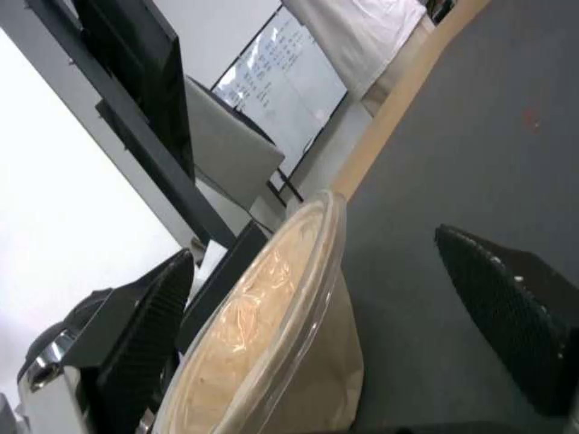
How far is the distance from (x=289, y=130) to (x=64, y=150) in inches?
94.39

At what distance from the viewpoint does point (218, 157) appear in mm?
1840

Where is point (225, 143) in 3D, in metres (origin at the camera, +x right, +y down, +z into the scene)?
(-0.384, -0.339, 1.752)

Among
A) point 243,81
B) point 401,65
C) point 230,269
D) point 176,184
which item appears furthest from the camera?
point 243,81

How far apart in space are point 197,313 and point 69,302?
0.273 m

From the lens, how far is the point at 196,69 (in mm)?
2932

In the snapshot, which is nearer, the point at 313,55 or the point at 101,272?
the point at 101,272

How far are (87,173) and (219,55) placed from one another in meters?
2.711

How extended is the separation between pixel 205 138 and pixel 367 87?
3.232 ft

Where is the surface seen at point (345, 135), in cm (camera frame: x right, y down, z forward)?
(57.9, -65.4, 306.9)

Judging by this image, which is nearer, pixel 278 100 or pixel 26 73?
pixel 26 73

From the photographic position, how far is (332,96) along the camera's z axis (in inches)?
119.34

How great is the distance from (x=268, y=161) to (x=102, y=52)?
108.4 centimetres

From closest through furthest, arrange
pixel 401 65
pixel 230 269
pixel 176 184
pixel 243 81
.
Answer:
1. pixel 230 269
2. pixel 176 184
3. pixel 401 65
4. pixel 243 81

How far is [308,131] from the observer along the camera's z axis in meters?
2.915

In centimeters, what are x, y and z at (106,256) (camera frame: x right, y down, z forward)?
(-36.8, 5.7, 58.5)

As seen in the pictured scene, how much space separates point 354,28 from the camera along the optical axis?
43.46 inches

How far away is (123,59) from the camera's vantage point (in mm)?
826

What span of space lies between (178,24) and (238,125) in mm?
1790

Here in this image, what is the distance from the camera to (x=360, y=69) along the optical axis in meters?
1.188

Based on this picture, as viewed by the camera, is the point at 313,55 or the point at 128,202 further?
the point at 313,55

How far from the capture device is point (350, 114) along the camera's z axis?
10.205ft

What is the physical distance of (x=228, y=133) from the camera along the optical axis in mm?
1701
